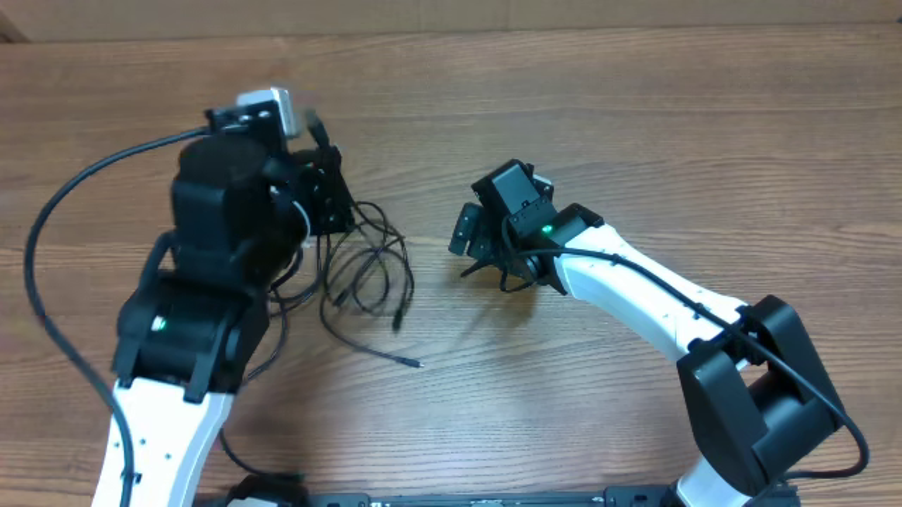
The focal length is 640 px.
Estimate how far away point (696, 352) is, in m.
0.46
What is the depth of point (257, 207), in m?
0.45
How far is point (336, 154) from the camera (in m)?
0.64
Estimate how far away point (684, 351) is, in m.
0.47
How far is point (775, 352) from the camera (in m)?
0.49
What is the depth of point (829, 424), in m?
0.47
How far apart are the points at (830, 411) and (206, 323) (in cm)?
44.2
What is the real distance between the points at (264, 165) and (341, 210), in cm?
11.6
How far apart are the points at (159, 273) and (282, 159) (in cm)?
15.8
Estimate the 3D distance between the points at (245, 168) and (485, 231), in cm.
40.8
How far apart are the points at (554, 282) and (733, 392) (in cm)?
22.3
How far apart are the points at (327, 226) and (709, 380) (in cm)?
33.2
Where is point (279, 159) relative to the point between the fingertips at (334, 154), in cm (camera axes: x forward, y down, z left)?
-6.8, 1.6, 3.7
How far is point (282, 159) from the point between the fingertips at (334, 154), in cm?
8.0
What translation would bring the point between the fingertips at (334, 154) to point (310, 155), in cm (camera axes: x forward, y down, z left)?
-8.6, 1.5, 0.5
